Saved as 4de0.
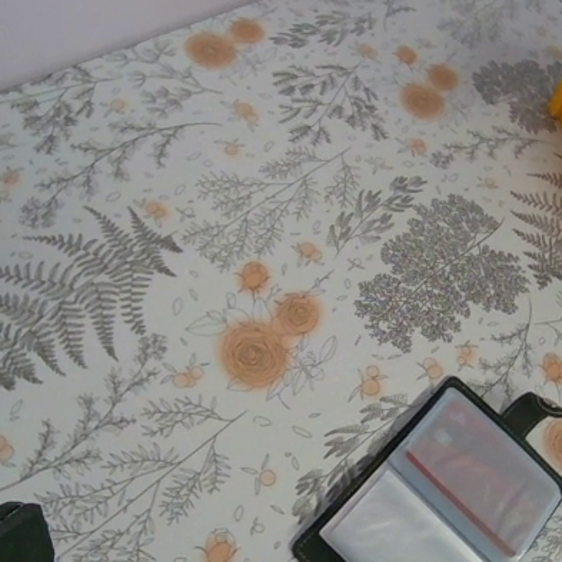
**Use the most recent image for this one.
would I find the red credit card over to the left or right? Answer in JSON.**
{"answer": "right"}

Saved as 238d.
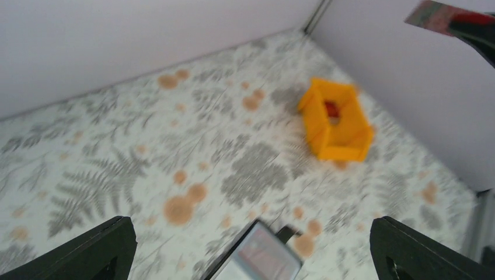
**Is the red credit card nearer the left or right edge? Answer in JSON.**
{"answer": "right"}

